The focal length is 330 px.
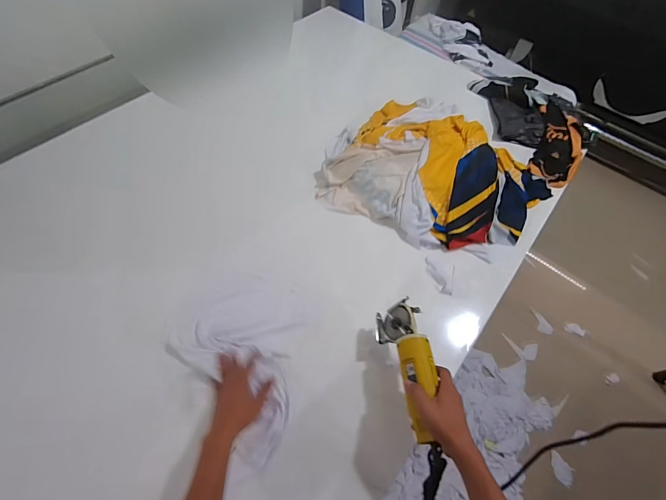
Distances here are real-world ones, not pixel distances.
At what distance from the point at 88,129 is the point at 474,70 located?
143.8 centimetres

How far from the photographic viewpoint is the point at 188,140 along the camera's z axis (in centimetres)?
137.2

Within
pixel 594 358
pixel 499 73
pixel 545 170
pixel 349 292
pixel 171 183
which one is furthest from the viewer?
pixel 594 358

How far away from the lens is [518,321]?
67.97 inches

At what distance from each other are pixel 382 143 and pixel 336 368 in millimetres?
615

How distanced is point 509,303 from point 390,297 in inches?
49.00

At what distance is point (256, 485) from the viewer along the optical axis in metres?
0.571

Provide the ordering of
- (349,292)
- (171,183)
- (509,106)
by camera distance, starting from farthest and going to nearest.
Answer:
(171,183)
(509,106)
(349,292)

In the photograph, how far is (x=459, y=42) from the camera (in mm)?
1459

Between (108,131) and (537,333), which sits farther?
(537,333)

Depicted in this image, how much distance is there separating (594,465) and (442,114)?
1.560 m

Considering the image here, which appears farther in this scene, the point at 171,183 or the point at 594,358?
the point at 594,358

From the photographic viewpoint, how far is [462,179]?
2.878 feet

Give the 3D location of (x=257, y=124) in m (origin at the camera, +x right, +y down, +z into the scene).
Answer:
(-0.385, -0.643, 1.701)

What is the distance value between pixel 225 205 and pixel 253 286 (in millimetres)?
876

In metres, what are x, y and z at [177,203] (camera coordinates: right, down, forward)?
(-0.602, -0.179, 1.282)

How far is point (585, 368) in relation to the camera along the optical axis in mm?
1634

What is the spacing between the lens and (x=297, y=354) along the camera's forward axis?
26.91 inches

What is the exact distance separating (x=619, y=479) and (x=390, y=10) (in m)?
2.432

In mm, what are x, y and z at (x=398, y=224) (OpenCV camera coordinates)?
(170, -67, 861)

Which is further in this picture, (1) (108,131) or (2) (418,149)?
(1) (108,131)

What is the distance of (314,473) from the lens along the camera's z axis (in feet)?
1.933

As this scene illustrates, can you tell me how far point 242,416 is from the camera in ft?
1.915
